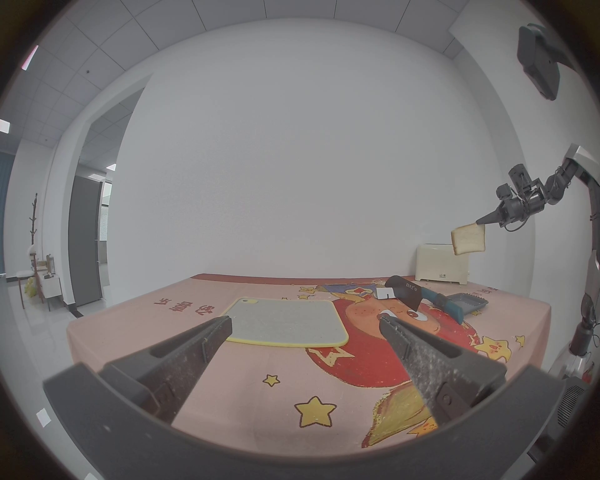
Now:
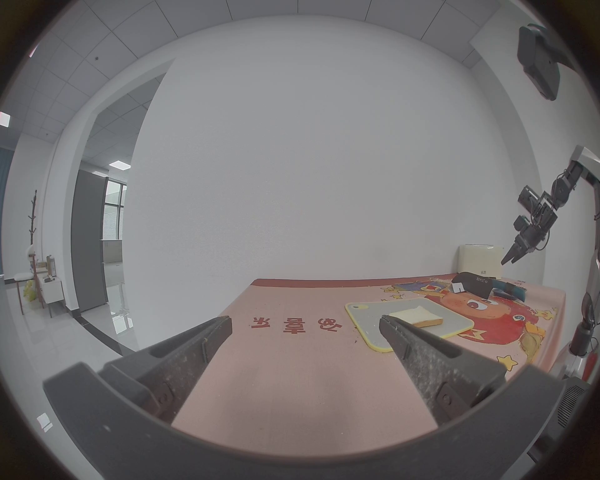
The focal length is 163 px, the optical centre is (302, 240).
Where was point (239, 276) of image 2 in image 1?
[188, 271]
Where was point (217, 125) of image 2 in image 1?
[175, 138]
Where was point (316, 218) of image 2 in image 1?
[249, 219]
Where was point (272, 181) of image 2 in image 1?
[214, 186]
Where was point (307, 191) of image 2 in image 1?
[242, 194]
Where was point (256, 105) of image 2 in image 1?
[207, 117]
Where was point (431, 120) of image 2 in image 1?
[388, 111]
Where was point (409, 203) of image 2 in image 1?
[350, 200]
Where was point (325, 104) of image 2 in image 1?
[268, 108]
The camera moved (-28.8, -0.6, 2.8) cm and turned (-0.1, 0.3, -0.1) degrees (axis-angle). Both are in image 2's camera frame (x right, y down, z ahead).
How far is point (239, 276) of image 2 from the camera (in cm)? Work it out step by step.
Match in image 1: (188, 271)
Lens distortion: too large to triangulate
Depth by eye: about 64.9 cm
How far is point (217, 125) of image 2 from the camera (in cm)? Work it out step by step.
Match in image 1: (175, 138)
Lens distortion: too large to triangulate
Depth by eye: about 63.6 cm
